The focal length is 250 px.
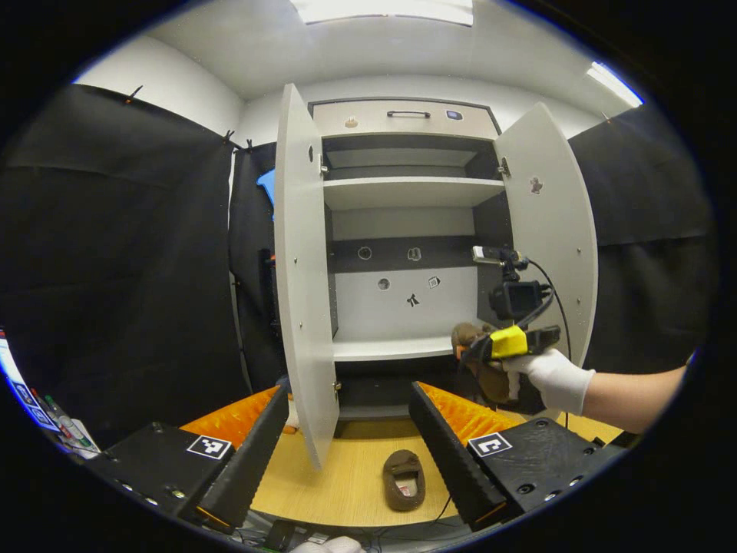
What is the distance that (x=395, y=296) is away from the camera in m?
0.784

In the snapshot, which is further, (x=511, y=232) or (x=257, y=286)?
(x=257, y=286)

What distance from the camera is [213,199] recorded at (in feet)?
3.459

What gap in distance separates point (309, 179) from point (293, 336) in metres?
0.289

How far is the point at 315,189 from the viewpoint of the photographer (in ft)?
1.383

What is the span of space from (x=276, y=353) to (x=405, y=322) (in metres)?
0.919

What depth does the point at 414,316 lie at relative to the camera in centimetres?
78.7

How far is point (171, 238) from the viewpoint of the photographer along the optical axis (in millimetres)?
795

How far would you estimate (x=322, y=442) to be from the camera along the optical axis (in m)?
0.329

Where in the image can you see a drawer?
(407, 117)

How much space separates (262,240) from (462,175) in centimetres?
108.3

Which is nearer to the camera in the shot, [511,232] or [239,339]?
[511,232]

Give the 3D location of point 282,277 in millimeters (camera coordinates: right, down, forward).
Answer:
(-96, 1, 263)

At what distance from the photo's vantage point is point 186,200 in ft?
2.851

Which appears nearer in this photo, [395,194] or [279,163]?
[279,163]

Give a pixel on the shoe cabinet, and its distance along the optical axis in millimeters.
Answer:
(407, 307), 785 millimeters

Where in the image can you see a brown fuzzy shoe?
[404,479]

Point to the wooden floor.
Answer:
[335, 491]

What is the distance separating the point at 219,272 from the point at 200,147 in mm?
796

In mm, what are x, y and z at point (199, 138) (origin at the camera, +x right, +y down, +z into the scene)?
(-869, -842, 866)

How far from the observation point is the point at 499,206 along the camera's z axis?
58.2 cm
